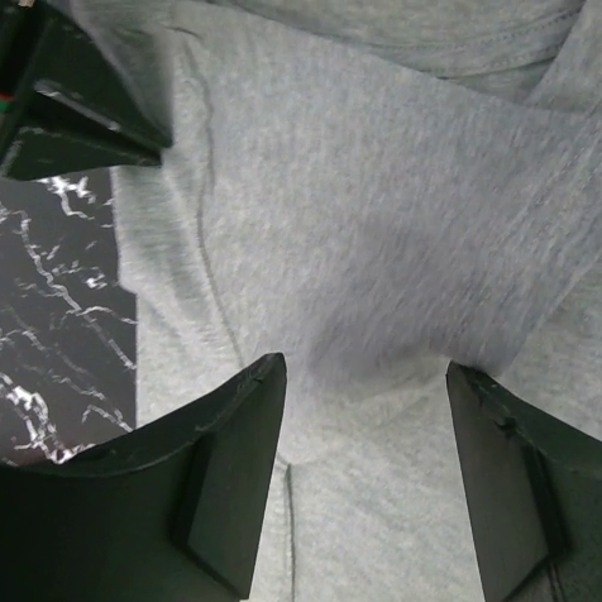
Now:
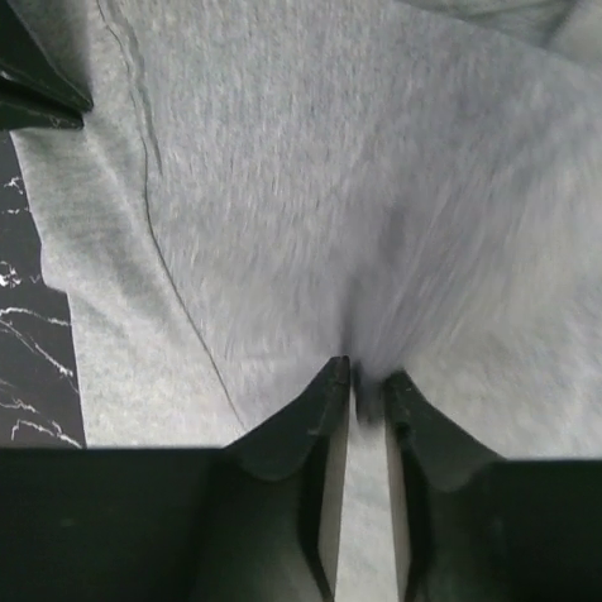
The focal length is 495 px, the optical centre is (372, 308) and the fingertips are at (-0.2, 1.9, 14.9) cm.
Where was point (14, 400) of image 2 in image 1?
[89, 387]
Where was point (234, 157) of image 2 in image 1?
[271, 186]
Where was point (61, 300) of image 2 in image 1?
[132, 301]
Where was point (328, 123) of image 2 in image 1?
[349, 162]
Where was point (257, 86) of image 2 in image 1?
[292, 130]
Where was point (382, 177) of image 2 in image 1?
[395, 206]
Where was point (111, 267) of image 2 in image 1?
[169, 273]
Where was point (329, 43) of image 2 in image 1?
[352, 98]
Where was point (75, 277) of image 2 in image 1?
[140, 279]
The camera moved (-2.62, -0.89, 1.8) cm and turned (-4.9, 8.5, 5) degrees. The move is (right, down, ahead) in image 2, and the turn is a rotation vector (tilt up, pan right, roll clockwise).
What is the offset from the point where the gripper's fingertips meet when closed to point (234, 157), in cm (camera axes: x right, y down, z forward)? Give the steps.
Match in image 1: (271, 186)
Lens distortion: small
Corrected for the turn = (271, 186) rotated by (4.9, -8.5, -5) degrees = (175, 147)
Disparity in x = 175 - 234 = -59 px
Pixels from centre = 175 - 372 = -197 px
Depth = (focal length × move right - pixels from centre × move ahead) / disparity = (495 × (-2.62) - (-197) × 1.8) / (-59) = (-1296.9 - (-354.6)) / (-59) = -942.3 / (-59) = 16.0 cm
Right of the camera = (x - centre x) × depth / focal length = (234 - 372) × 16.0 / 495 = -4.5 cm
Down from the camera = (y - centre y) × depth / focal length = (157 - 308) × 16.0 / 495 = -4.9 cm
Offset = (right, down, depth) - fingertips = (-4.5, -4.9, 16.0) - (-0.2, 1.9, 14.9) = (-4.3, -6.8, 1.1) cm
Would the fingertips close on that exact spot? no
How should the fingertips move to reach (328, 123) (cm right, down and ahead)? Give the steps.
Match in image 1: (349, 162)
Lens distortion: small
Corrected for the turn = (349, 162) rotated by (4.9, -8.5, -5) degrees = (257, 117)
Disparity in x = 257 - 328 = -71 px
Pixels from centre = 257 - 372 = -115 px
Depth = (focal length × move right - pixels from centre × move ahead) / disparity = (495 × (-2.62) - (-115) × 1.8) / (-71) = (-1296.9 - (-207)) / (-71) = -1089.9 / (-71) = 15.4 cm
Right of the camera = (x - centre x) × depth / focal length = (328 - 372) × 15.4 / 495 = -1.4 cm
Down from the camera = (y - centre y) × depth / focal length = (123 - 308) × 15.4 / 495 = -5.8 cm
Offset = (right, down, depth) - fingertips = (-1.4, -5.8, 15.4) - (-0.2, 1.9, 14.9) = (-1.2, -7.7, 0.5) cm
Would the fingertips close on that exact spot? no
